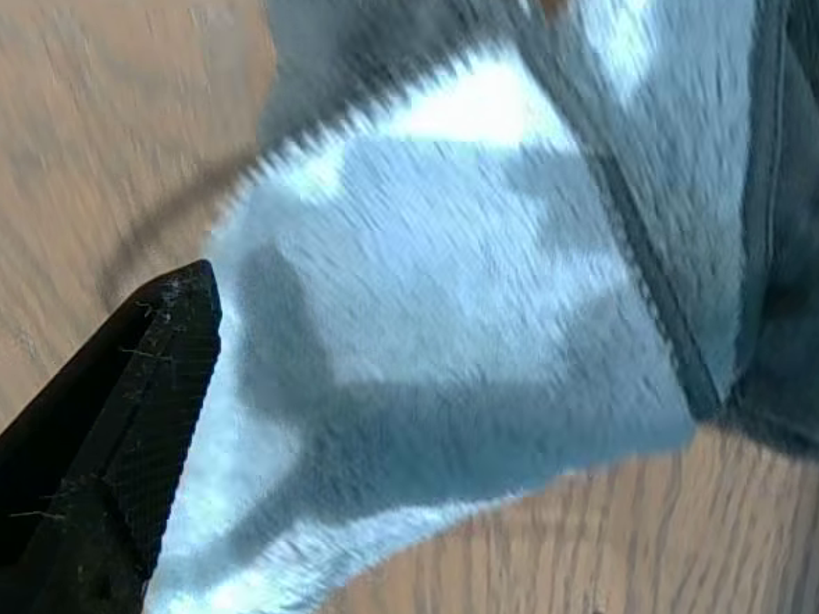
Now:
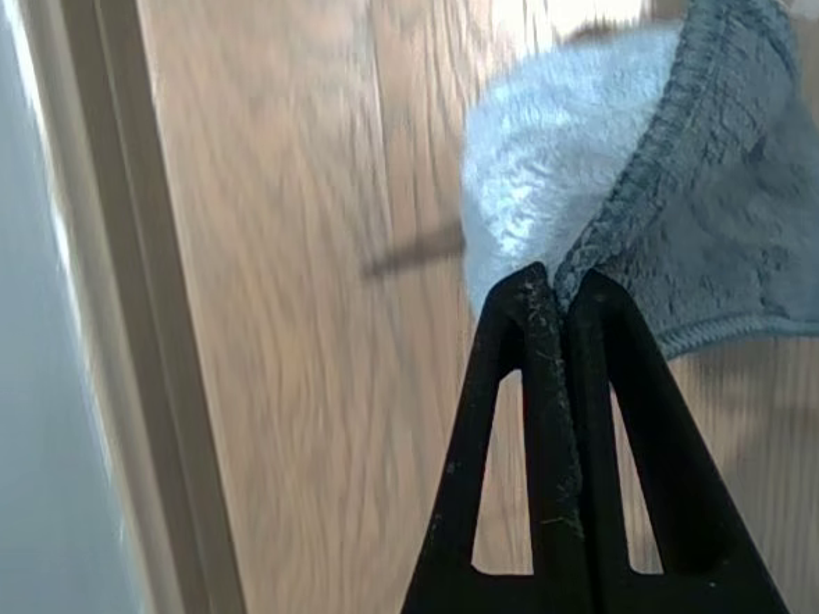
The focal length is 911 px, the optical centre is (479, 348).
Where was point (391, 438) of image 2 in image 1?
out of view
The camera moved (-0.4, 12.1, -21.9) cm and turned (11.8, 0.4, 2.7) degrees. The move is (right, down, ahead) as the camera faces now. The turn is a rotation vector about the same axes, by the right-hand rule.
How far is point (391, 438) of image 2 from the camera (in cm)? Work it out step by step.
Match in image 1: out of view, so can't triangulate
Depth ~ 49.3 cm
